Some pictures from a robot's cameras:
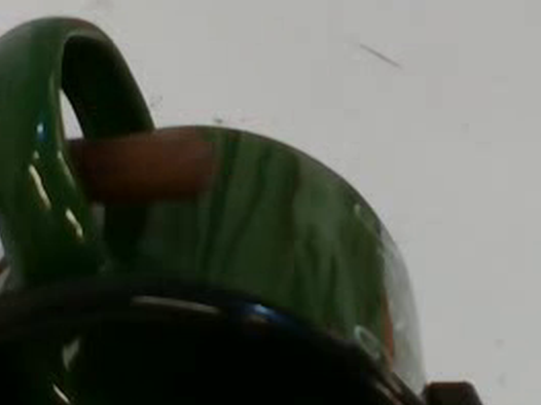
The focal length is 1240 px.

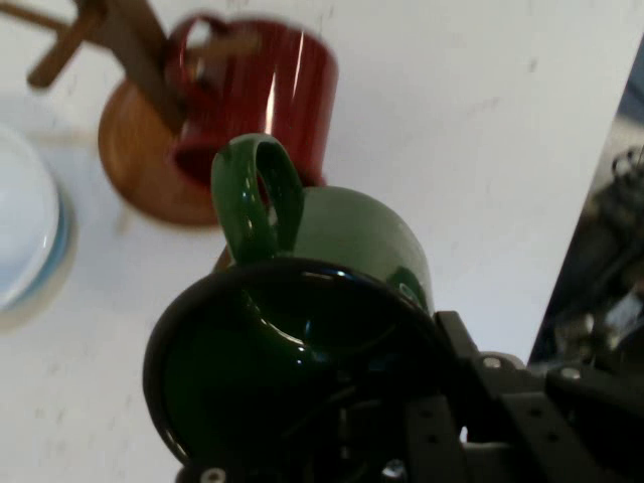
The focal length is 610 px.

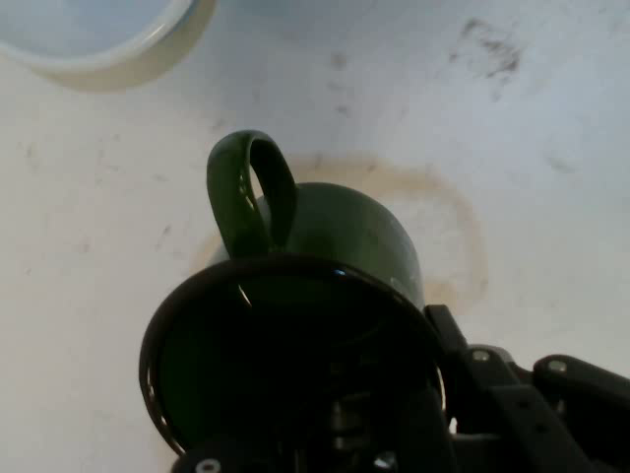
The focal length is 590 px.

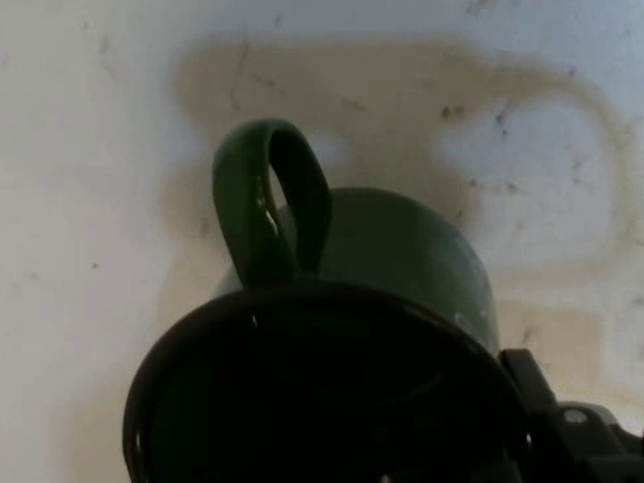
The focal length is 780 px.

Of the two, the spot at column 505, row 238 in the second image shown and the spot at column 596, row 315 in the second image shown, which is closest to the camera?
the spot at column 505, row 238 in the second image shown
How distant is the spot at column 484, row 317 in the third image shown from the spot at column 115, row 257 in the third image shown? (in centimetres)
~21.9 cm
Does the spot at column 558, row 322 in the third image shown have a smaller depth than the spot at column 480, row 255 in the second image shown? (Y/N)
Y
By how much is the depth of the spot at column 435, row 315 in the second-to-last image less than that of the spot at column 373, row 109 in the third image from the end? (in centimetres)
28.7 cm
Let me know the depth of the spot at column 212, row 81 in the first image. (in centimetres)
~59.9 cm
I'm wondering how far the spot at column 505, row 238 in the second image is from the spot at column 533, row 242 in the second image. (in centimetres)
~1.9 cm
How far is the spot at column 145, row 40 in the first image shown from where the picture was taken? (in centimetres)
~60.9 cm
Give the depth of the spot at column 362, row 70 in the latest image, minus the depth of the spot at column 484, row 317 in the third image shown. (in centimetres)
-9.3 cm
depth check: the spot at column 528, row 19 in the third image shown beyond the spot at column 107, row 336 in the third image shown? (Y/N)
N
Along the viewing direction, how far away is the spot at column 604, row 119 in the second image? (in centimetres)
~44.6 cm
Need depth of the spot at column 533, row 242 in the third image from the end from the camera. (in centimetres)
~43.1 cm
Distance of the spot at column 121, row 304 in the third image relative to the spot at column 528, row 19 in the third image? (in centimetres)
~27.9 cm
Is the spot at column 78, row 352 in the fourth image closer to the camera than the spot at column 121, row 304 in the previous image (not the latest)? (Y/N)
Y
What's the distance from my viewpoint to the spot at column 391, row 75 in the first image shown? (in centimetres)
~62.1 cm
